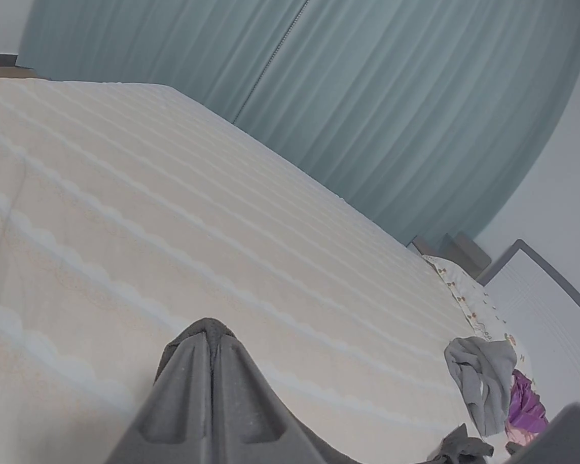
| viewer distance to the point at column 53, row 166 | 21 centimeters |
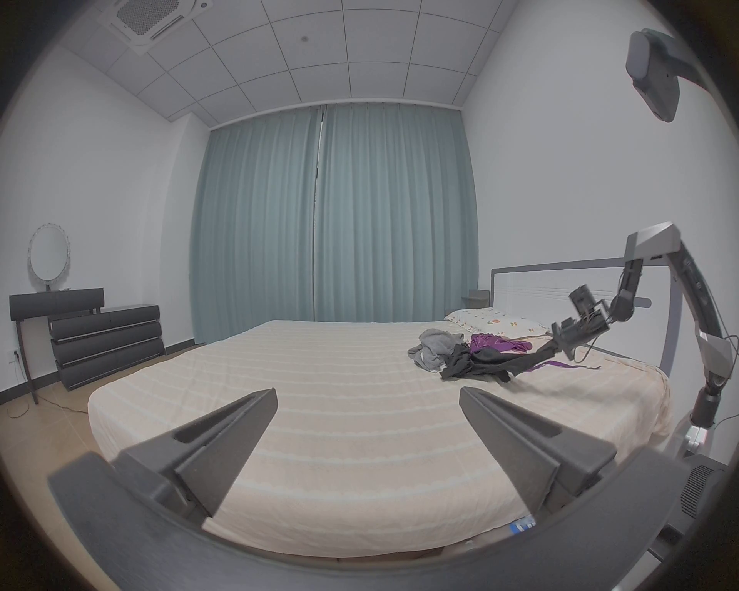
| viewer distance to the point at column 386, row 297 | 194 centimeters |
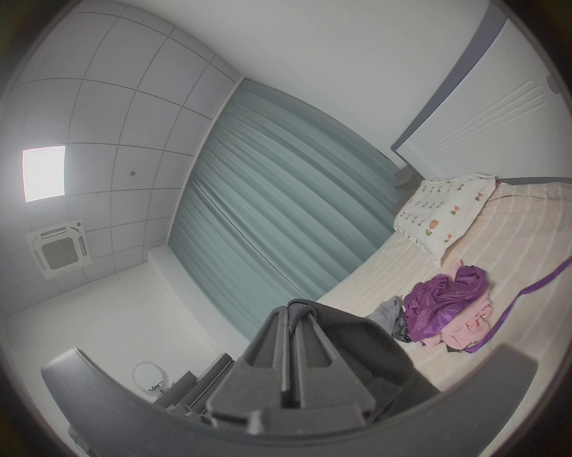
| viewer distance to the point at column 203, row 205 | 215 centimeters |
